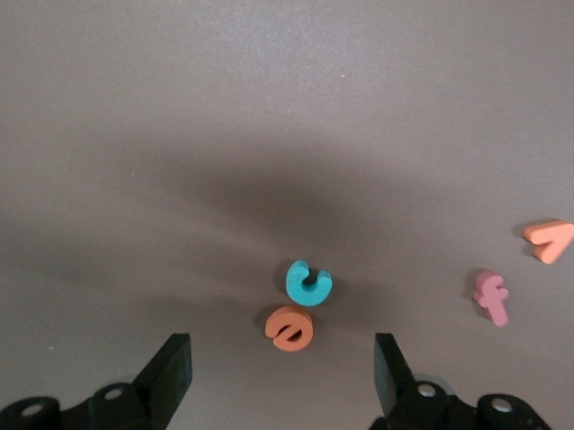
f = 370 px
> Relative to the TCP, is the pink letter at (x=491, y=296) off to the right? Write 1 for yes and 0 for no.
1
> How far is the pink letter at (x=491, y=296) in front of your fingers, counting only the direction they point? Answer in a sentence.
For the fingertips to be even with the pink letter at (x=491, y=296), the arm must advance 0.042 metres.
